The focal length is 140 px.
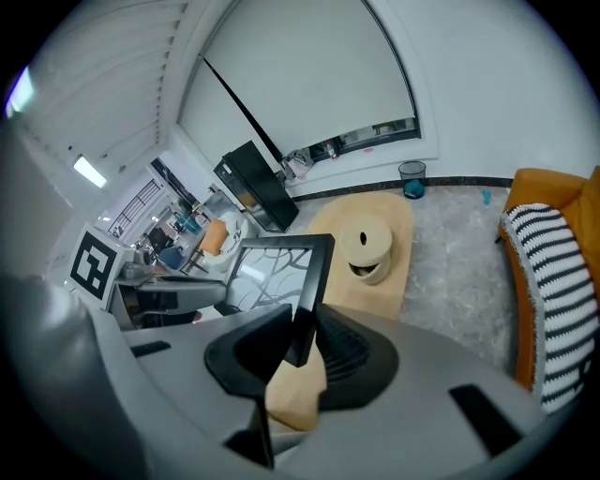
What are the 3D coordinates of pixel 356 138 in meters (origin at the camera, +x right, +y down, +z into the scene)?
(0.633, -1.163, 1.405)

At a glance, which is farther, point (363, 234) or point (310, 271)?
point (363, 234)

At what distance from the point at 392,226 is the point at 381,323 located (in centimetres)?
52.4

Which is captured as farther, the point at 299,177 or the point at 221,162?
the point at 299,177

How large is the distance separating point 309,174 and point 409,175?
1078 mm

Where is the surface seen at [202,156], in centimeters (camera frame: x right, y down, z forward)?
(-226.8, -182.9, 253.8)

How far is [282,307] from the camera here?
3.83 inches

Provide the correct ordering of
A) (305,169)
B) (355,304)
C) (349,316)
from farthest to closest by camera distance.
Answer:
(305,169) > (355,304) > (349,316)

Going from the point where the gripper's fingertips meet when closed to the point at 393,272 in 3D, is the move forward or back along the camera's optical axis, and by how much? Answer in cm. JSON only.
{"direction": "forward", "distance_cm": 27.5}

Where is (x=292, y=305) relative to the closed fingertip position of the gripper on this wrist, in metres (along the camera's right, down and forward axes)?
(-0.002, 0.006, 0.007)

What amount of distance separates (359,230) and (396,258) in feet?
0.498

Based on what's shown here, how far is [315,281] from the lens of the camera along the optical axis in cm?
11.3

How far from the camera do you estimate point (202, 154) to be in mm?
2499

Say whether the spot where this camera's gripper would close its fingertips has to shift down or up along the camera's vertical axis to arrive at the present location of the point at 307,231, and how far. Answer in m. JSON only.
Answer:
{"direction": "up", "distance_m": 0.083}

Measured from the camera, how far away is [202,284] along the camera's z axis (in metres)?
0.144

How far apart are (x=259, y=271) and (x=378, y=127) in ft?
5.925

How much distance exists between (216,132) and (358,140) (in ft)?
7.571

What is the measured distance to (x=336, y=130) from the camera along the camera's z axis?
4.022ft

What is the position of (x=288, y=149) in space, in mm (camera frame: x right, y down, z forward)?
(-198, -1169, 1705)

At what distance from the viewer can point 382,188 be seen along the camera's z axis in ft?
4.234

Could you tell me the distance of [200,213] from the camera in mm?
3779

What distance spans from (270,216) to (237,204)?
6.905 feet

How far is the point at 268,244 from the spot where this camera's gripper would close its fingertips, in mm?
68

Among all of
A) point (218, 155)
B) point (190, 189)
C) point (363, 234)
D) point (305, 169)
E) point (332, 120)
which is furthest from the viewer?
point (190, 189)

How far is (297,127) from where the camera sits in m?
1.374

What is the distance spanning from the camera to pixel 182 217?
4.291m

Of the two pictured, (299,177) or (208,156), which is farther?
(208,156)
